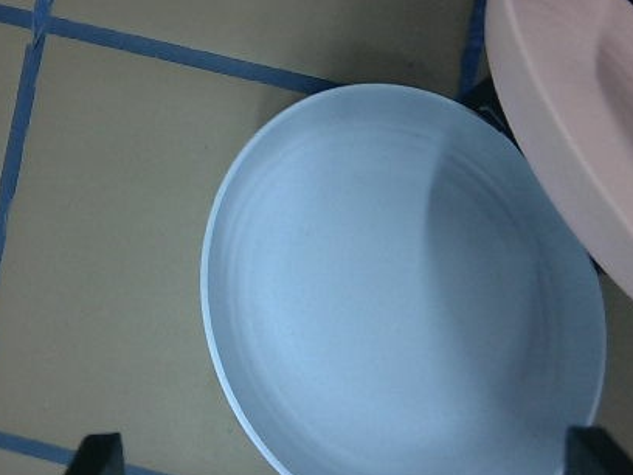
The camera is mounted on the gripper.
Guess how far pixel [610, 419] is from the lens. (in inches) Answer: 16.4 in
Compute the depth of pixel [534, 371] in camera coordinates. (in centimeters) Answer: 36.4 cm
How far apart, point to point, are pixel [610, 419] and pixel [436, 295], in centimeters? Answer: 13.4 cm
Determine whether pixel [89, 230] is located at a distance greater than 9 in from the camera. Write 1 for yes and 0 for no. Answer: 1
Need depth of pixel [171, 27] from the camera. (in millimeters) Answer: 394 mm
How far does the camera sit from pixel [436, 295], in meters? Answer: 0.369 m
